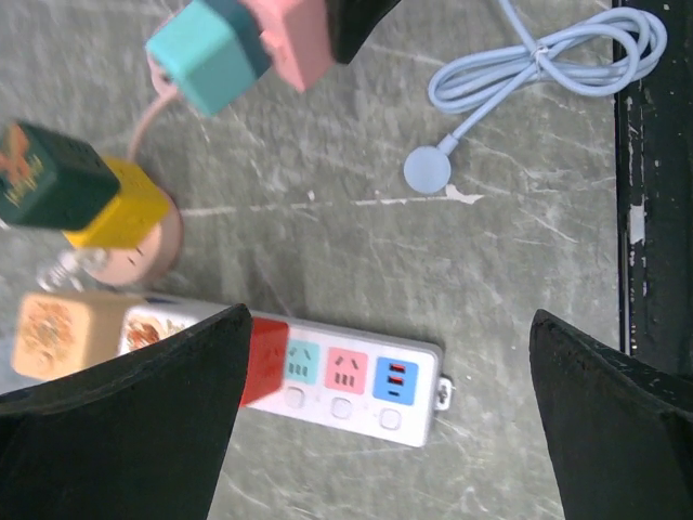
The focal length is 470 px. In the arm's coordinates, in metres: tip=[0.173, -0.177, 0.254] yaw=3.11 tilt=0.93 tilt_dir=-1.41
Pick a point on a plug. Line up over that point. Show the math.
Plug: pixel (41, 176)
Spot straight below the gripper: (473, 292)
Offset right in the picture ≈ -0.270 m
Offset up in the picture ≈ 0.074 m
Picture right, in the arm's axes = (cos(yaw), sin(yaw)) = (cos(3.11), sin(3.11)) = (-1.000, 0.032)
Picture up, in the arm's axes = (-sin(yaw), cos(yaw)) = (-0.032, -1.000)
Move = offset right · picture right + offset up · picture up = -0.270 · (-1.000, 0.032) + 0.074 · (-0.032, -1.000) = (0.268, -0.083) m
Goal = tip + move = (0.173, -0.177) + (0.268, -0.083) = (0.441, -0.260) m
Length of the move = √(0.268² + (-0.083)²) = 0.281 m
Lined up before moving (within 0.02 m)? 0.281 ≥ 0.02, so no
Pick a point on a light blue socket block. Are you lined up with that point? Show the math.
Light blue socket block: pixel (195, 48)
Spot straight below the gripper: (473, 292)
Offset right in the picture ≈ -0.102 m
Offset up in the picture ≈ 0.112 m
Picture right, in the arm's axes = (cos(yaw), sin(yaw)) = (cos(3.11), sin(3.11)) = (-1.000, 0.032)
Picture up, in the arm's axes = (-sin(yaw), cos(yaw)) = (-0.032, -1.000)
Move = offset right · picture right + offset up · picture up = -0.102 · (-1.000, 0.032) + 0.112 · (-0.032, -1.000) = (0.098, -0.115) m
Goal = tip + move = (0.173, -0.177) + (0.098, -0.115) = (0.271, -0.292) m
Length of the move = √(0.098² + (-0.115)²) = 0.151 m
Lined up (within 0.02 m)? 0.151 ≥ 0.02, so no
